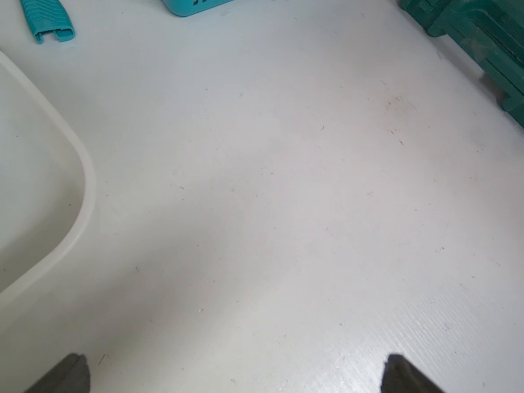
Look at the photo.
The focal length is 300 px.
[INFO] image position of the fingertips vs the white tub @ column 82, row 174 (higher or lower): lower
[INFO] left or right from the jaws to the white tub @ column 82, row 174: left
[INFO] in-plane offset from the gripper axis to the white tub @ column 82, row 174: 8.8 centimetres to the left; 2.2 centimetres up
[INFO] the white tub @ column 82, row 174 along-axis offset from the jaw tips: 9.9 centimetres
